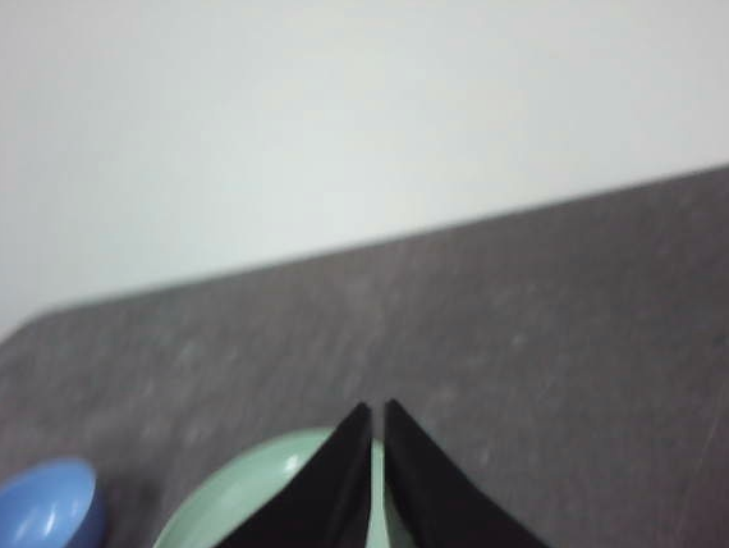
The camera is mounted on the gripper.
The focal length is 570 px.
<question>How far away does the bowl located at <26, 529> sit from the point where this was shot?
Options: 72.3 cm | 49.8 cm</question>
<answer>49.8 cm</answer>
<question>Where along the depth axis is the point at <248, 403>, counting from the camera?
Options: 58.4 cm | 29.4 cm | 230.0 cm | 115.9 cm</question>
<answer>58.4 cm</answer>
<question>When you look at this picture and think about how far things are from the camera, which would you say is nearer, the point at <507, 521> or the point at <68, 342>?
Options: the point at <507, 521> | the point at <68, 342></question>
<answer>the point at <507, 521></answer>
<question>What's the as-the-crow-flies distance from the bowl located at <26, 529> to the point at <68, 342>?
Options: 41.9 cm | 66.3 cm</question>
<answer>41.9 cm</answer>
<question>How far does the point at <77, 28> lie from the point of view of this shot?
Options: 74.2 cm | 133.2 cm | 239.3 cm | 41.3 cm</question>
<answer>74.2 cm</answer>
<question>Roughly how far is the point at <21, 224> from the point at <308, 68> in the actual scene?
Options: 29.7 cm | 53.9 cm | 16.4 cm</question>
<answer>53.9 cm</answer>
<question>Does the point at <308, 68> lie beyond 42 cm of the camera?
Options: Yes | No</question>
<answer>Yes</answer>
